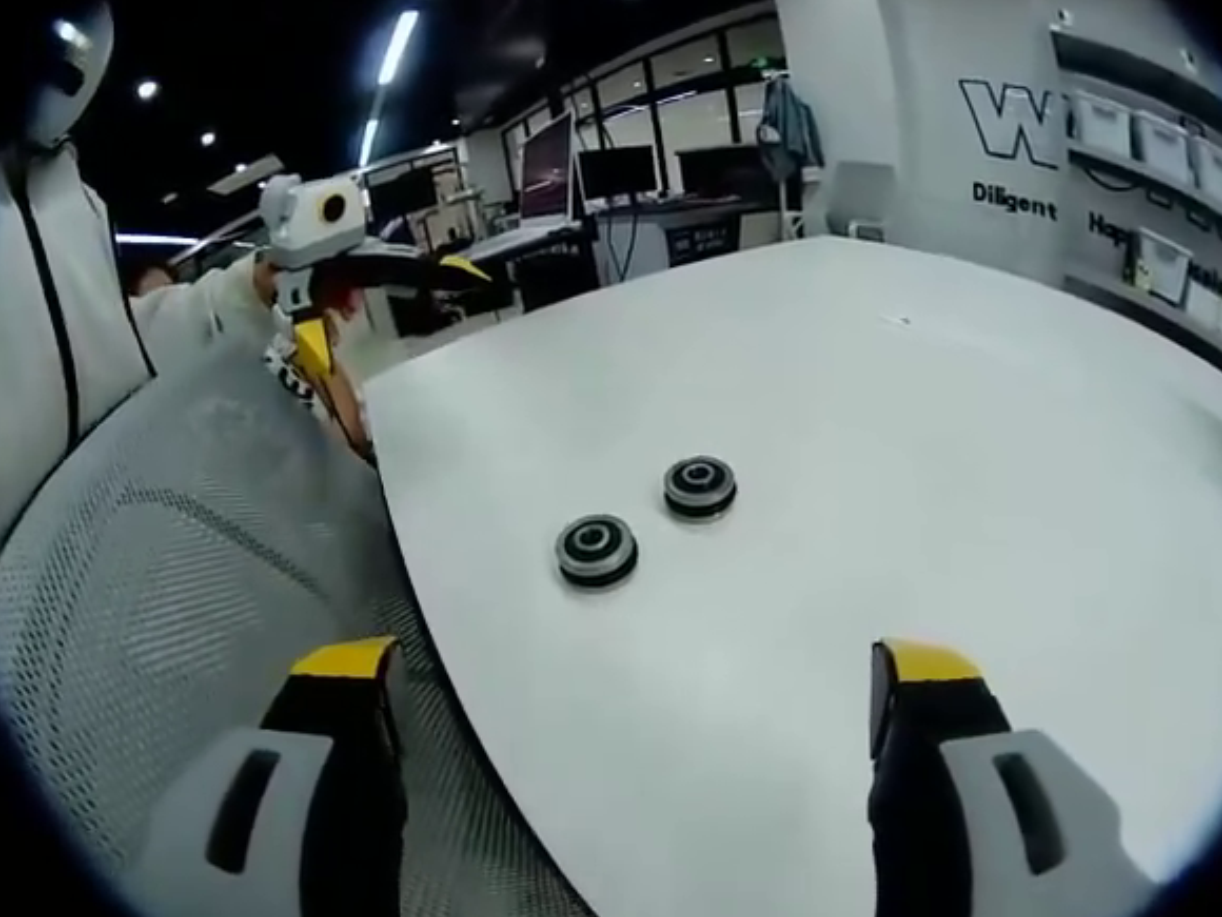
object width the small metal wheel at (x=595, y=547) - 4.3 cm.
